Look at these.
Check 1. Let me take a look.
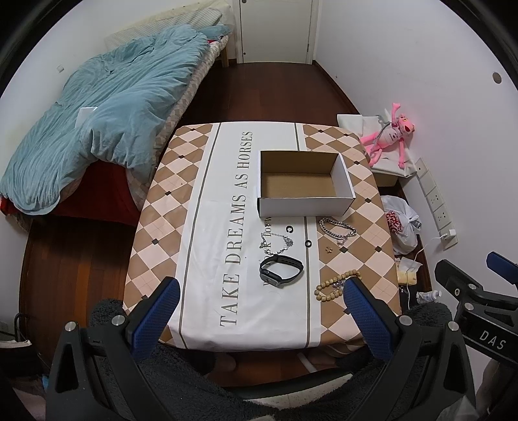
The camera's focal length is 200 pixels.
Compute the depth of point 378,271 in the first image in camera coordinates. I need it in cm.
34.2

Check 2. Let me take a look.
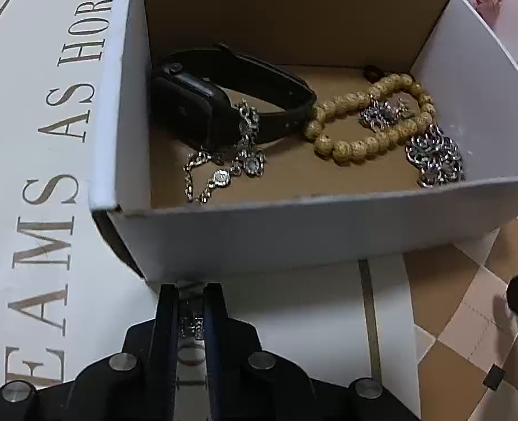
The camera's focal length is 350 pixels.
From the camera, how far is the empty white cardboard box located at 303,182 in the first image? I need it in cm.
44.0

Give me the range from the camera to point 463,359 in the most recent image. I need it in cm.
13.7

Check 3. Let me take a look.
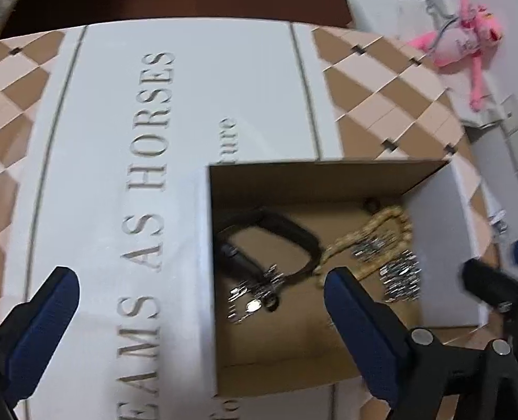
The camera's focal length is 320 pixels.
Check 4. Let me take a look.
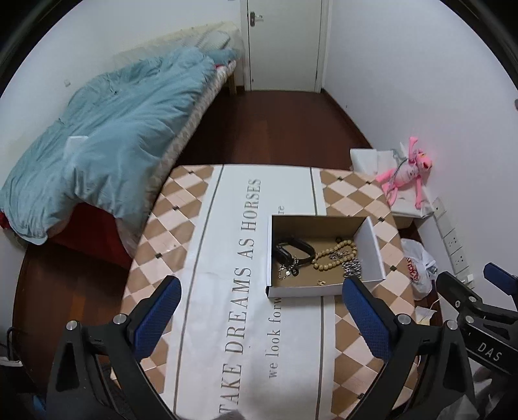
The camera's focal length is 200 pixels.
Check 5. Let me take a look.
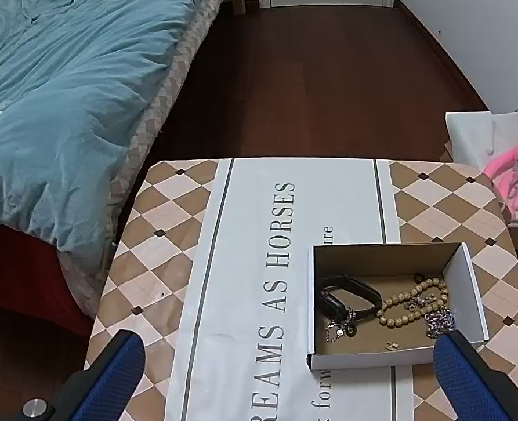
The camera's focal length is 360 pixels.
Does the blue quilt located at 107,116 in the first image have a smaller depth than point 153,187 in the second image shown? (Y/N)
N.

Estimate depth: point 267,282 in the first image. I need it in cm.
34.1

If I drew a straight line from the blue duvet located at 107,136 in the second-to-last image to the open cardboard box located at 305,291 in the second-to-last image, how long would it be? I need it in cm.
56.3

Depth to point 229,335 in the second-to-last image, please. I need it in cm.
27.3

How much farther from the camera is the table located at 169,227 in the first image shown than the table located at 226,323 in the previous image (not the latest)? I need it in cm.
10.5

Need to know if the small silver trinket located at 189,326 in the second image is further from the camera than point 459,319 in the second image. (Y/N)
N.

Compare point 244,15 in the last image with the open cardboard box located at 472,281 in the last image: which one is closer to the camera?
open cardboard box located at 472,281 in the last image

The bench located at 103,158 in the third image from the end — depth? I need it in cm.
22.9

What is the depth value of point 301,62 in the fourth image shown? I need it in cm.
171.9

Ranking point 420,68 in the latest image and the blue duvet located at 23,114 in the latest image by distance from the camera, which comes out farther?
point 420,68 in the latest image

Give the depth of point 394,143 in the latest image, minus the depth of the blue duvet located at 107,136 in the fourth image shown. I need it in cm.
85.6

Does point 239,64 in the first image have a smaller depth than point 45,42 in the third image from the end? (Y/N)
N.

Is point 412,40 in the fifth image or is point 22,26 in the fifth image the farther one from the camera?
point 412,40 in the fifth image

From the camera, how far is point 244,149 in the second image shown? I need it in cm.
14.8

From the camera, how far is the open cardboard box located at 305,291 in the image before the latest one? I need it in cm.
26.9

